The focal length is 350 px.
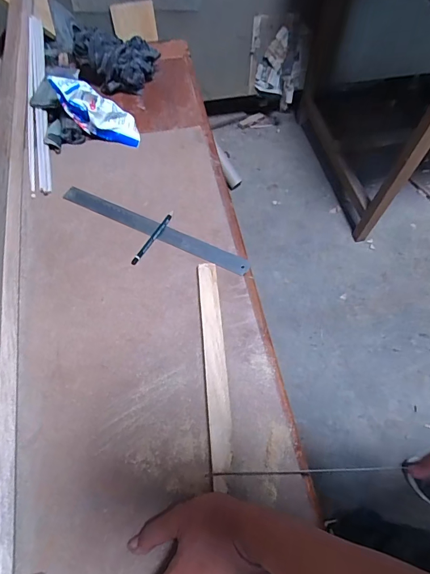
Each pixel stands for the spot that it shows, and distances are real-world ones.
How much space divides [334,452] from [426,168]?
141.0 centimetres

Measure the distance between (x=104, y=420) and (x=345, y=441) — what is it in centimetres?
96.4

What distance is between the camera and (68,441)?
398mm

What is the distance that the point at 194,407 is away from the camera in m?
0.424

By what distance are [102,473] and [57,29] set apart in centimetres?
114.1

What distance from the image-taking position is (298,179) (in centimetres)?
171.7

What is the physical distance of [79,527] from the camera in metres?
0.355

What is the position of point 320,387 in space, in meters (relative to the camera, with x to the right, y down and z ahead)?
(0.366, 0.352, 1.212)

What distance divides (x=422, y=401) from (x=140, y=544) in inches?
46.15

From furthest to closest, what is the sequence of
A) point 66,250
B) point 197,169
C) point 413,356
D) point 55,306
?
point 413,356 → point 197,169 → point 66,250 → point 55,306

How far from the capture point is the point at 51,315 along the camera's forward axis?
0.483 meters

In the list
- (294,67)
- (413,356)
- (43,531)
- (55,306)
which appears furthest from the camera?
(294,67)

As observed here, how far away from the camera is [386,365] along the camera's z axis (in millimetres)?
1264

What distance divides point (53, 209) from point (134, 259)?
0.566 ft

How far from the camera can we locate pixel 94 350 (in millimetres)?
458

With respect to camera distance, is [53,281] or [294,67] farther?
[294,67]

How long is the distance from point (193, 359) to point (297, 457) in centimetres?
17.3

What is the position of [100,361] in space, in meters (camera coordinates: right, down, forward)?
(-0.150, 0.099, 0.451)

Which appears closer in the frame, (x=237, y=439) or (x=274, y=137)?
(x=237, y=439)

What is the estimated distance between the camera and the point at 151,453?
15.57 inches

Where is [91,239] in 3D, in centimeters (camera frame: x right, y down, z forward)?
(-19.0, -7.0, 54.8)

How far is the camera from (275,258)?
1474 mm

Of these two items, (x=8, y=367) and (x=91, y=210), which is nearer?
(x=8, y=367)
